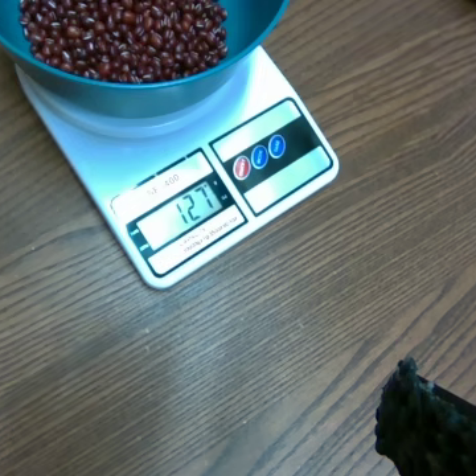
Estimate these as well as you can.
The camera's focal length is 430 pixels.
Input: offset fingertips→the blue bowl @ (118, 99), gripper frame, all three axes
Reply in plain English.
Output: Looks like 3.1 cm to the left, 4.2 cm up and 14.1 cm forward.
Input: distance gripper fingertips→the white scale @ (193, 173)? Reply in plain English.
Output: I'd put it at 18.8 cm.
